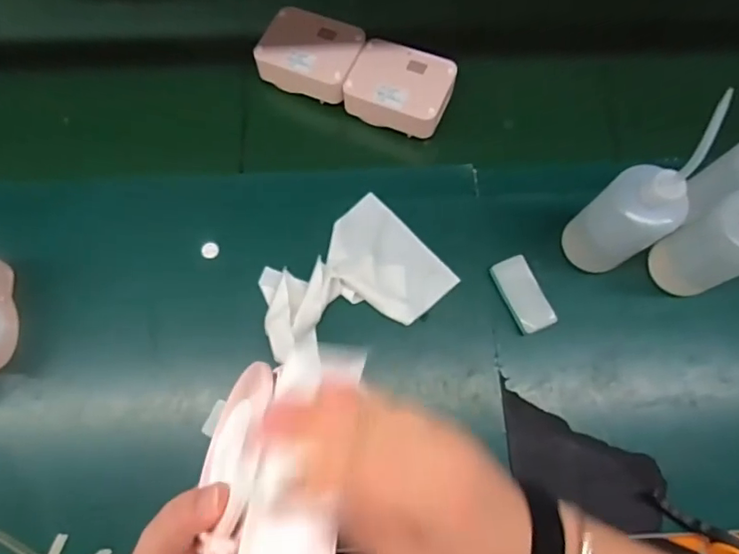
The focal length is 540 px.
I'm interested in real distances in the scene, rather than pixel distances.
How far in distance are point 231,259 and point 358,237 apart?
158 millimetres

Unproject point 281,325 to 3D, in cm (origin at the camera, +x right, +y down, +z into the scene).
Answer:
(-10.0, 5.5, 60.8)

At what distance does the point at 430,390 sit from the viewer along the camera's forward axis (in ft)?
2.042

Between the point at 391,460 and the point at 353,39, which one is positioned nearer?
the point at 391,460

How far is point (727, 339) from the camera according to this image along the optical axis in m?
0.633

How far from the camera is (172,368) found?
0.609 meters

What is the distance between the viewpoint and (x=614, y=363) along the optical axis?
0.632 m

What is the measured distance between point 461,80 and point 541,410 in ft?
1.441

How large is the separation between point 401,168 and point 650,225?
0.295m

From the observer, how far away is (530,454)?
0.601 meters

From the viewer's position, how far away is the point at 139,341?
61.5cm

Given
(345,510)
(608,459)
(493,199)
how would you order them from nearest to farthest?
1. (345,510)
2. (608,459)
3. (493,199)

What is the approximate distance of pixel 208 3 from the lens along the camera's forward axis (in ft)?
2.645

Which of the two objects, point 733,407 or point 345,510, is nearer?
point 345,510

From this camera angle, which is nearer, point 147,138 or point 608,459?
point 608,459

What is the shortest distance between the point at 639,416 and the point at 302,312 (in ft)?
1.304

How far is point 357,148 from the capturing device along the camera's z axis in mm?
710

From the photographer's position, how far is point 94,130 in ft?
2.262

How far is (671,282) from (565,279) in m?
0.120

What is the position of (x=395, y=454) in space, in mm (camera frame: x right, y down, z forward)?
(12, 82, 251)

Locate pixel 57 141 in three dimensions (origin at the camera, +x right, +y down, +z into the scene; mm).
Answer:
(-404, -175, 681)

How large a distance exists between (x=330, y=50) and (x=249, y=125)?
0.471 feet

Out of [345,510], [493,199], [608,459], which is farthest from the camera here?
[493,199]
